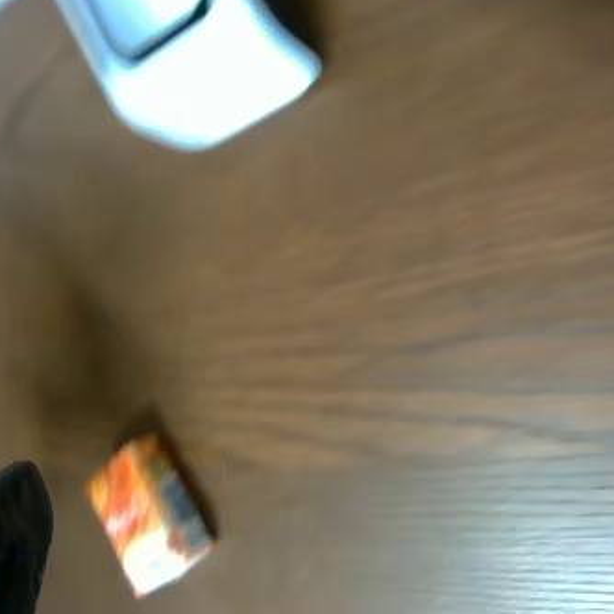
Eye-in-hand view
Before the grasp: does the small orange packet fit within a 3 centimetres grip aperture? Nope.
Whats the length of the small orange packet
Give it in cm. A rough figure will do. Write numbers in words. Eight centimetres.
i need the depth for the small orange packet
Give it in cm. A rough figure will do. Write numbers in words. Thirty-four centimetres.
